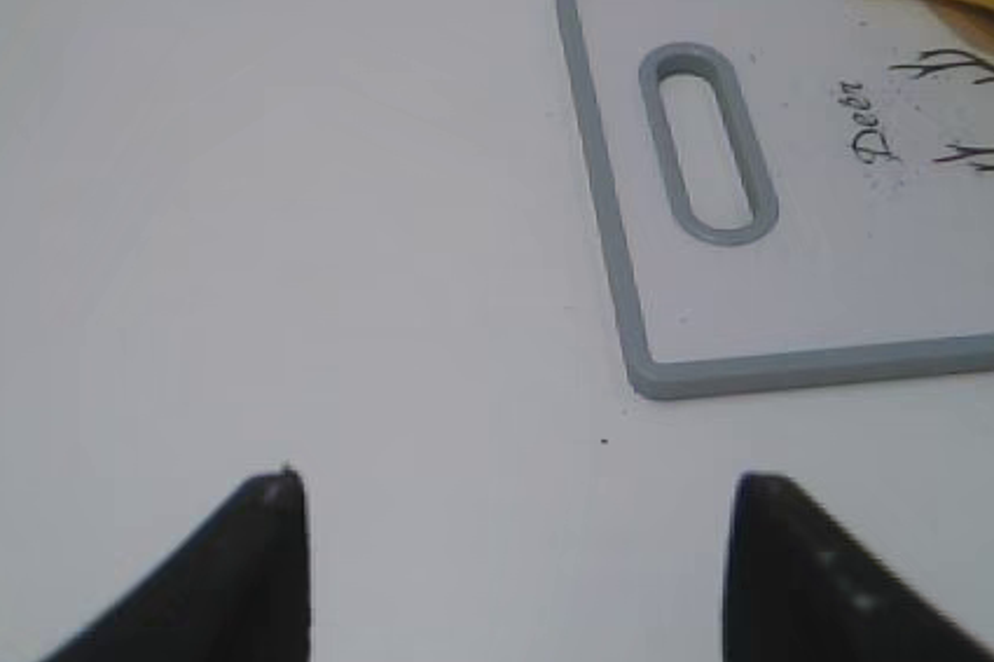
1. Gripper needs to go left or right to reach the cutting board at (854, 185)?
right
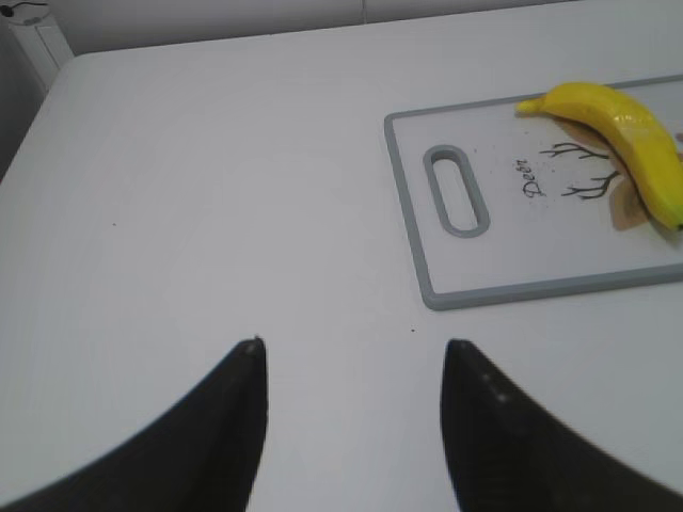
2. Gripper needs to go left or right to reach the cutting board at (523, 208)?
right
